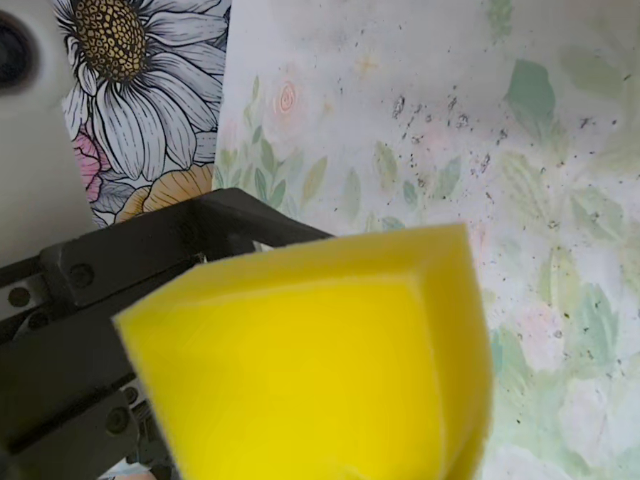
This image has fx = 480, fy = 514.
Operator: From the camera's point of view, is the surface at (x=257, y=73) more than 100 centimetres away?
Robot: No.
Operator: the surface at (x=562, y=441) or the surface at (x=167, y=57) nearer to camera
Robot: surface at (x=562, y=441)
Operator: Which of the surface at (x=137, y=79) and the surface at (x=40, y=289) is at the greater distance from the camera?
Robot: surface at (x=137, y=79)
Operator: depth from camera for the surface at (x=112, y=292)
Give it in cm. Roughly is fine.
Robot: 17
